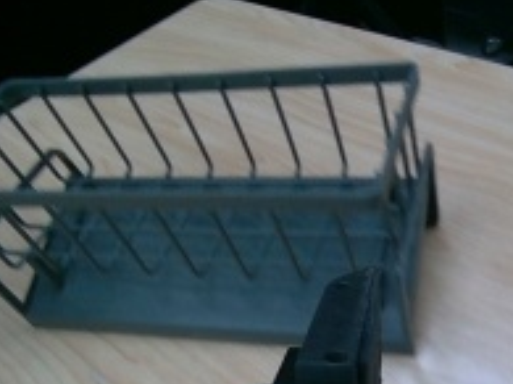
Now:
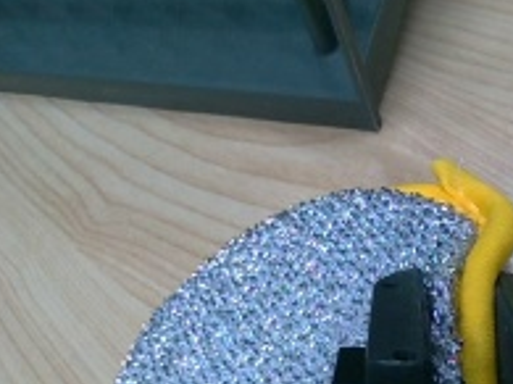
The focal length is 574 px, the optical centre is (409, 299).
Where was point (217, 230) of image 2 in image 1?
out of view
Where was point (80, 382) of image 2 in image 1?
out of view
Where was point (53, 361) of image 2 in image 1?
out of view
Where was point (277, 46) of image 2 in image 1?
out of view
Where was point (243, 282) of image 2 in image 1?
out of view
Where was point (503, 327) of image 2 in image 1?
on the gripper
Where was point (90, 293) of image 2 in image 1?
out of view
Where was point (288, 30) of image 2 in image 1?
out of view
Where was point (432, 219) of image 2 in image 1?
out of view
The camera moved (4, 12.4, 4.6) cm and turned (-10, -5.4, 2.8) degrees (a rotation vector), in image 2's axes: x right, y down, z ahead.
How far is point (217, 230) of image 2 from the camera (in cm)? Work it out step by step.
Same point in image 1: out of view, so can't triangulate
Depth by eye ≈ 18.0 cm
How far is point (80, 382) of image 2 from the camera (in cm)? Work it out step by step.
Same point in image 1: out of view, so can't triangulate
Depth by eye ≈ 16.6 cm
